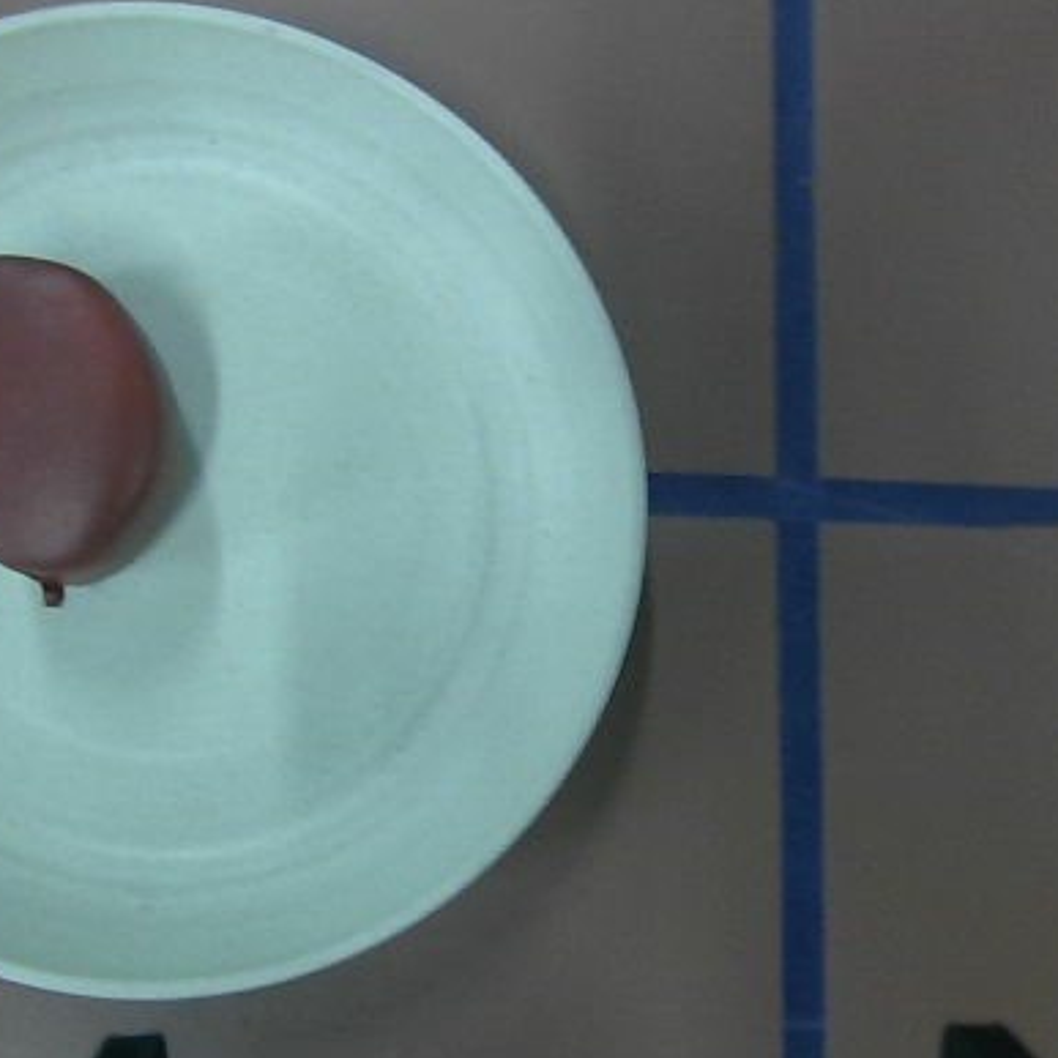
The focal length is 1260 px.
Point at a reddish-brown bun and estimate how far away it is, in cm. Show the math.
Pixel: (53, 449)
Edges: (27, 258), (87, 572)
Size in the image = √((87 - 27)² + (572 - 258)²) = 320 px
Real size ≈ 6.1 cm
Depth = focal length × real size / size in the image = 1260 × 6.1 / 320 = 24.0 cm
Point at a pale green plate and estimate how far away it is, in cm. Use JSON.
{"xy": [332, 632], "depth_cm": 27.6}
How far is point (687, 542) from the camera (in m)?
0.29
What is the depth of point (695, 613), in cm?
28.5
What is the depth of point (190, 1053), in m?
0.27
